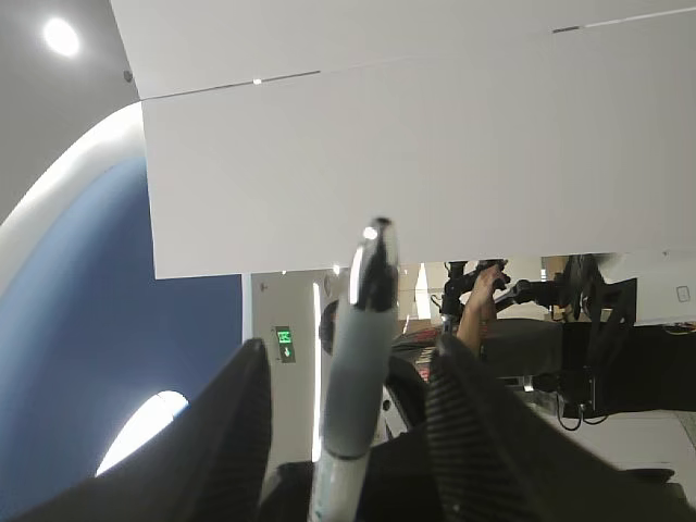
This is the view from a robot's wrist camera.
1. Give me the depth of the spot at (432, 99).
104.9 cm
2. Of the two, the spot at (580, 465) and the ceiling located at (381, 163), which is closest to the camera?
the spot at (580, 465)
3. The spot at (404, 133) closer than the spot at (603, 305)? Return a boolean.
true
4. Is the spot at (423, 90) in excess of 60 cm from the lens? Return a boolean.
true
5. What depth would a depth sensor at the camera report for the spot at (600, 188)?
100.6 cm
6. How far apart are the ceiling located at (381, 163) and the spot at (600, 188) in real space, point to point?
41.9 cm
